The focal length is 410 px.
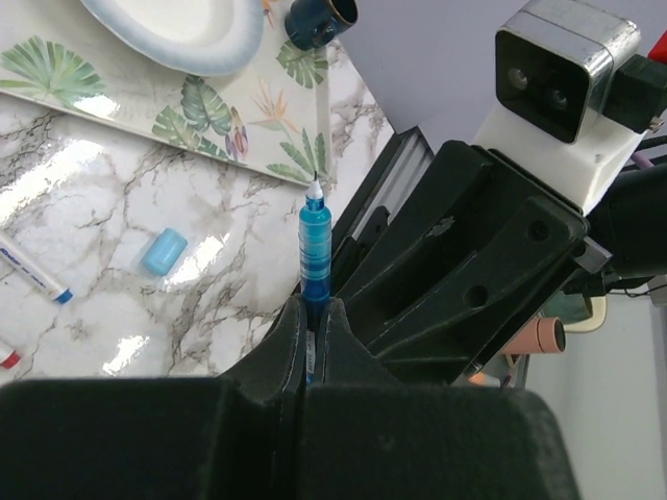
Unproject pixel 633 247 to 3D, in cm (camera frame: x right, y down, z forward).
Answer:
(14.5, -0.4, 19.8)

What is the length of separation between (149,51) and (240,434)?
38.4cm

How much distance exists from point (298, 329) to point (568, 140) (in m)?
0.127

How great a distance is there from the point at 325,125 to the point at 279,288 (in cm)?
23.8

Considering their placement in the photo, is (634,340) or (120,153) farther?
(634,340)

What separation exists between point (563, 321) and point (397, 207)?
0.499 m

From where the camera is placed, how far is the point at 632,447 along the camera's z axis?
1.887 metres

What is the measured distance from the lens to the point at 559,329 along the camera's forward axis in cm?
73.4

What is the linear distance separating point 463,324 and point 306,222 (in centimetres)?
9.9

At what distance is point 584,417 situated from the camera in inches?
81.17

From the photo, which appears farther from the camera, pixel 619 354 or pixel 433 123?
pixel 619 354

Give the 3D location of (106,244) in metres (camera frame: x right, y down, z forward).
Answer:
(-0.191, -0.009, 0.338)

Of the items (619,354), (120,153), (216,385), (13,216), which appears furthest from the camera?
(619,354)

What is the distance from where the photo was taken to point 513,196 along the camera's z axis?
0.167m

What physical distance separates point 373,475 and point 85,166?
383 millimetres

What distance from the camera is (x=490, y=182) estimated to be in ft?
0.568

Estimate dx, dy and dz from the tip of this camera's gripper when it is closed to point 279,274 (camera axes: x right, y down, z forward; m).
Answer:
(-0.058, 0.003, 0.317)

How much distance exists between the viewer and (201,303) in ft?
1.281

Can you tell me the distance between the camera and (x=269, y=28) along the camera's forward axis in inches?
20.22

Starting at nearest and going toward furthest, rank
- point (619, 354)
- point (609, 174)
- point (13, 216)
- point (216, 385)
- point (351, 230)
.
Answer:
point (216, 385)
point (609, 174)
point (13, 216)
point (351, 230)
point (619, 354)

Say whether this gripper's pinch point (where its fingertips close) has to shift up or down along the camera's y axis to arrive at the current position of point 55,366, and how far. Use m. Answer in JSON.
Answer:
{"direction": "down", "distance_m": 0.063}

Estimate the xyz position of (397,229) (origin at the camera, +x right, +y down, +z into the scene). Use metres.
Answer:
(0.027, -0.011, 0.178)

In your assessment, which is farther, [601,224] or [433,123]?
[433,123]

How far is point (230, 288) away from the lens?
417mm

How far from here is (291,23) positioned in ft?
1.726

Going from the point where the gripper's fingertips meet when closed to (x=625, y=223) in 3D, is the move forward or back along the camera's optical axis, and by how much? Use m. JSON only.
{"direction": "forward", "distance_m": 0.048}

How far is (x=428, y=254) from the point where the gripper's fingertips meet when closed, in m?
0.063
